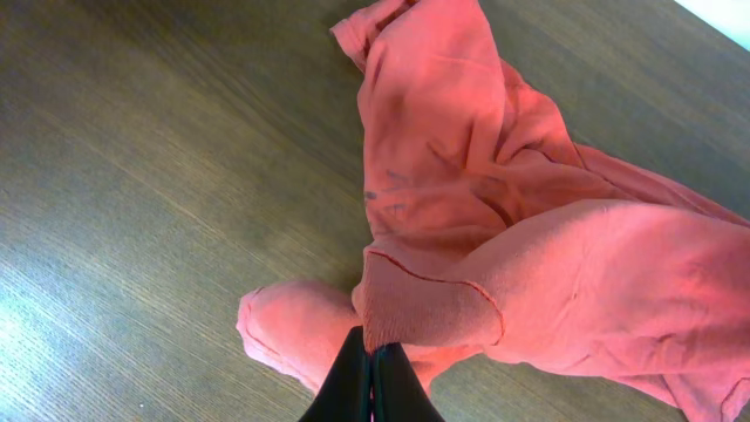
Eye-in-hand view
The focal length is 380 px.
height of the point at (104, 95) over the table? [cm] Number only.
0.0
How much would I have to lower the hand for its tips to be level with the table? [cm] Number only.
24.2
